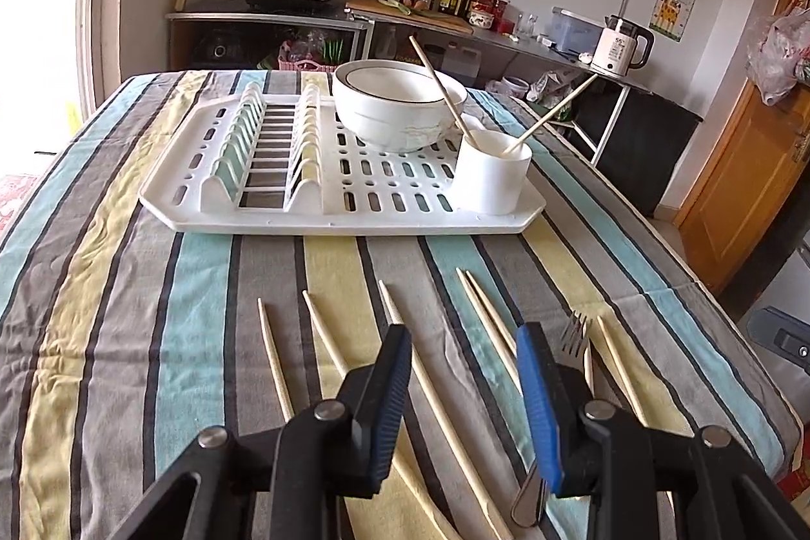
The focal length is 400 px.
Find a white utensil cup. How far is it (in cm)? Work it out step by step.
Position in the image: (487, 180)
Edges: (456, 164), (523, 183)
Size in pixels = √((523 − 456)² + (183 − 164)²) = 70 px
Real size ≈ 6.5 cm
Depth = focal length × real size ÷ size in pixels = 400 × 6.5 ÷ 70 = 37.1 cm
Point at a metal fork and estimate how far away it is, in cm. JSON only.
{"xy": [530, 503], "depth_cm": 18.1}
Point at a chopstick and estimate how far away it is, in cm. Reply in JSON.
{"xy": [272, 351], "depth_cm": 21.2}
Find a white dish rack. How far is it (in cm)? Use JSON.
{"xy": [254, 162], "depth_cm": 35.7}
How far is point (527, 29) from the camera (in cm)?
153.2
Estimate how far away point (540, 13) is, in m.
1.588
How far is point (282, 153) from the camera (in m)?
0.382
